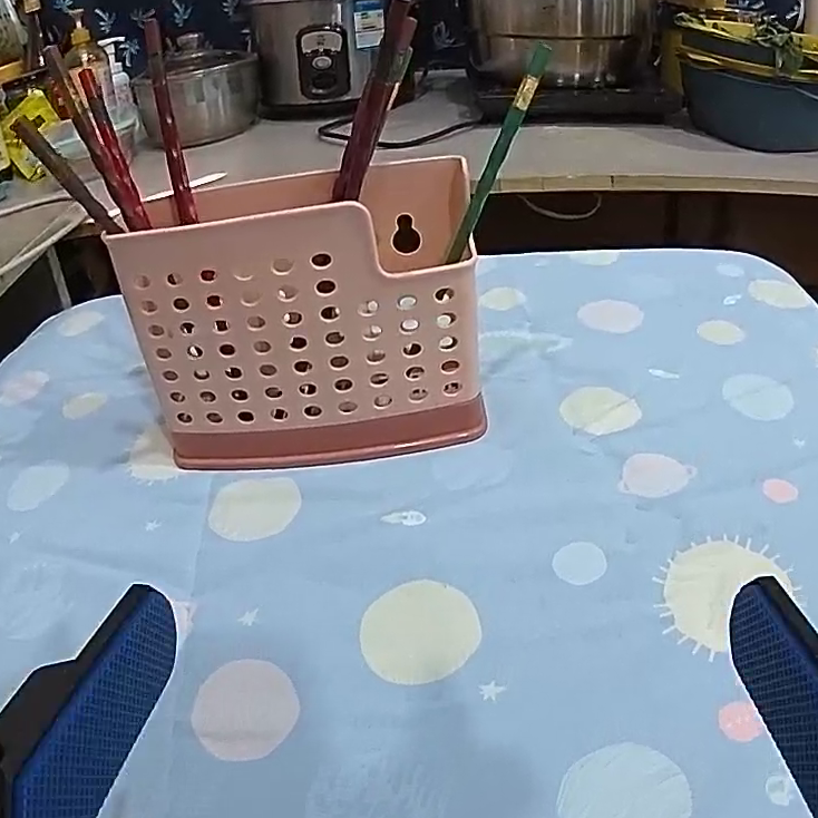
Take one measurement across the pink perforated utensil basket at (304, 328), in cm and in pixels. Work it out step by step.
True span ~ 16.0 cm
Edge pixels: (282, 177), (320, 462)
Span in pixels = sqrt((320 - 282)**2 + (462 - 177)**2) = 288 px
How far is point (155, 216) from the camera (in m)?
0.351
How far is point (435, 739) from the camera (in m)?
0.245
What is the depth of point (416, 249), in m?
0.385
